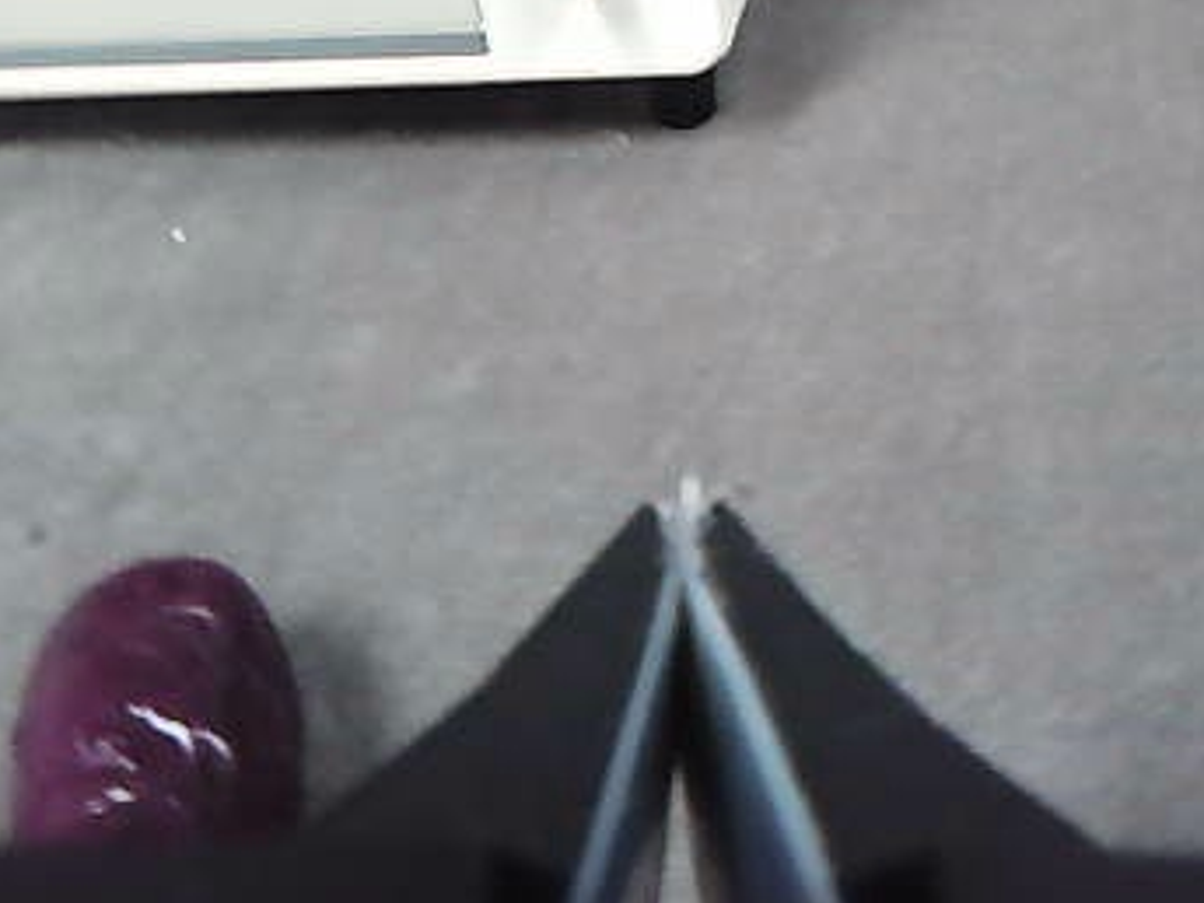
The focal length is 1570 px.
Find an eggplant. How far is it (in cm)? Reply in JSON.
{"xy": [162, 701], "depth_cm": 24.3}
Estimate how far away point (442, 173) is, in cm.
44.2
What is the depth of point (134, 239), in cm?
43.3
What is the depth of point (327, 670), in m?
0.29
